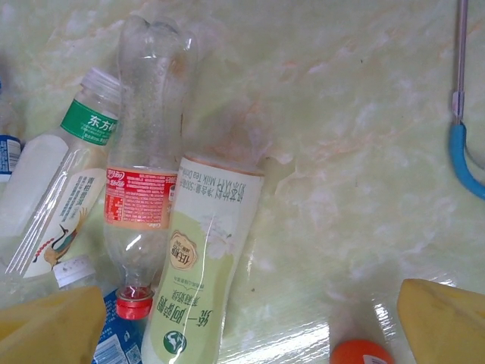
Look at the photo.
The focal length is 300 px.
Closer to the jaws, the pale green milk-tea bottle at (201, 265) or is it the red-capped bottle at (144, 174)? -> It's the pale green milk-tea bottle.
